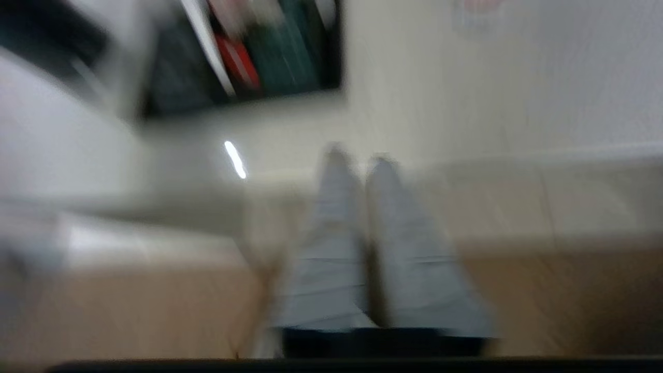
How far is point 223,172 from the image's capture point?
440 millimetres

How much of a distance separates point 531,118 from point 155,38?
54.8 cm

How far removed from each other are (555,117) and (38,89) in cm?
77.8

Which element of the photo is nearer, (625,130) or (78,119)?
(625,130)

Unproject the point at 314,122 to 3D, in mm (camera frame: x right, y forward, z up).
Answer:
(-25, 424, 83)

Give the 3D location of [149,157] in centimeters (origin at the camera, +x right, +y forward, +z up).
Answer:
(-26.4, 47.6, 4.4)

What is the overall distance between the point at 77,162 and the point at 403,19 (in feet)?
1.700

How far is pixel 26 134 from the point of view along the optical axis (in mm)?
545

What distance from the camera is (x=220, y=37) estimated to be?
42.4cm

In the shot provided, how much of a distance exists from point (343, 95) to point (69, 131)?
446 millimetres

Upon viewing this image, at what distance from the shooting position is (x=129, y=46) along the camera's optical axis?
54.2 cm

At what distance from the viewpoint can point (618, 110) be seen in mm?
338

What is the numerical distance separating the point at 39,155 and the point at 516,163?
686 millimetres

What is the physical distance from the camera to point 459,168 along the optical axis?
1.202 ft

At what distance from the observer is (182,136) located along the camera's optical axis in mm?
471

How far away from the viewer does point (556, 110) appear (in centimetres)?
35.3

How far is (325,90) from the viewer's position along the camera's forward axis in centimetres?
42.9

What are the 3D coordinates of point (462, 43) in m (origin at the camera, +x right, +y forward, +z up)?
(0.154, 0.398, 0.172)

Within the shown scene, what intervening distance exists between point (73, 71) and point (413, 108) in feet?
1.844

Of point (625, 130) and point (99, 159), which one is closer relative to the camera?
point (625, 130)
